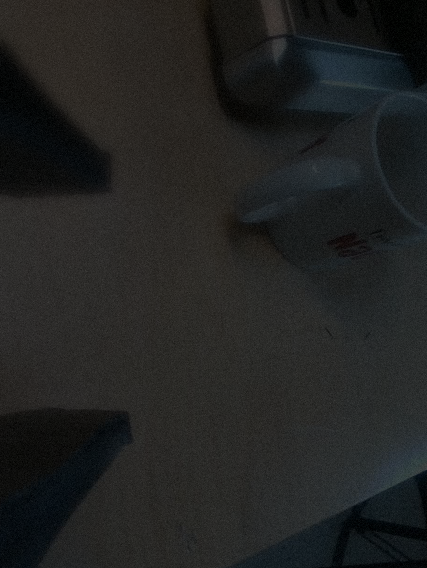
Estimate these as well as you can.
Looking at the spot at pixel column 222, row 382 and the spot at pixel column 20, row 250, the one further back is the spot at pixel column 222, row 382.
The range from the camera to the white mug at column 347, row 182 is 300 mm.
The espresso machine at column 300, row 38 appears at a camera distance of 338 mm.
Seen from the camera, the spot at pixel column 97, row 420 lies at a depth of 116 mm.
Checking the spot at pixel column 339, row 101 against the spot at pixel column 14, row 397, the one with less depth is the spot at pixel column 14, row 397.
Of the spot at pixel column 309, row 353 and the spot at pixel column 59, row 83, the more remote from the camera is the spot at pixel column 309, row 353.
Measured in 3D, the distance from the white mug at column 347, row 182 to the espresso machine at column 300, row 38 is 101 mm.
